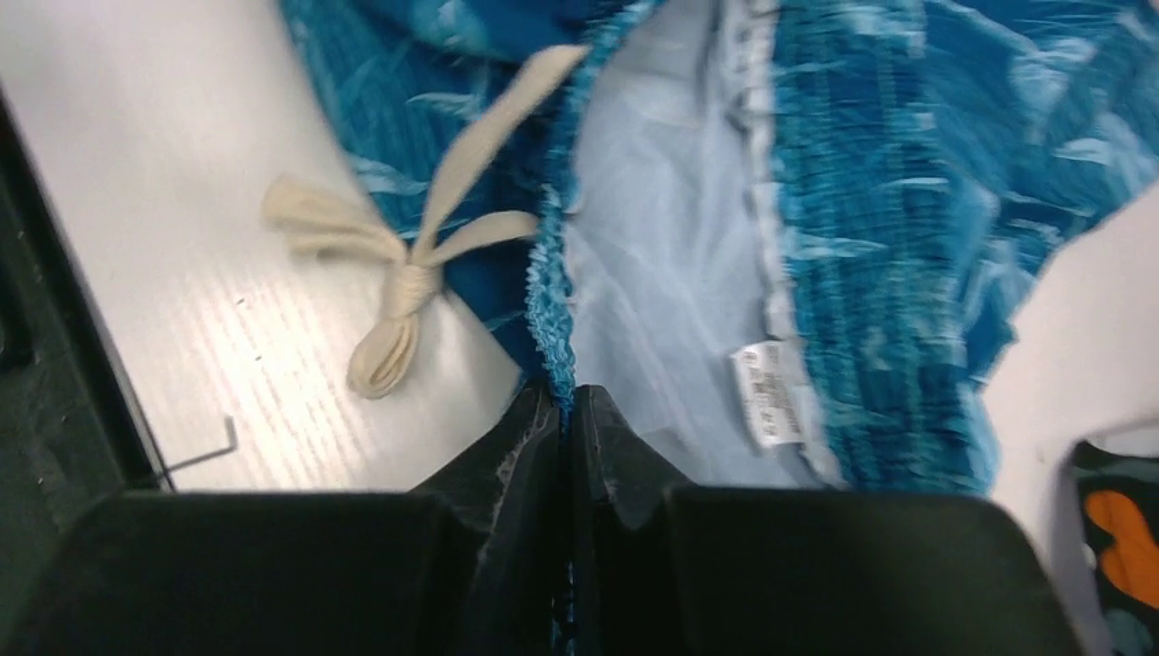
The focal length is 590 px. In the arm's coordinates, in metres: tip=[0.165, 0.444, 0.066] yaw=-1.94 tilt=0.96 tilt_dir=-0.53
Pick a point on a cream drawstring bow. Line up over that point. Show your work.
Cream drawstring bow: pixel (412, 261)
Where the gripper would land: (565, 397)
Error right in the picture ≈ -0.040 m
Error up in the picture ≈ 0.039 m
Picture right, in the arm's axes = (cos(yaw), sin(yaw)) = (cos(-1.94), sin(-1.94)) = (-0.361, -0.933)
Picture up, in the arm's axes = (-sin(yaw), cos(yaw)) = (0.933, -0.361)
Move = error right × picture right + error up × picture up = -0.040 × (-0.361, -0.933) + 0.039 × (0.933, -0.361) = (0.051, 0.023) m
Target = tip + move = (0.165, 0.444) + (0.051, 0.023) = (0.216, 0.467) m
Length of the move = √(0.051² + 0.023²) = 0.056 m
Already lined up (within 0.02 m)? 0.056 ≥ 0.02, so no
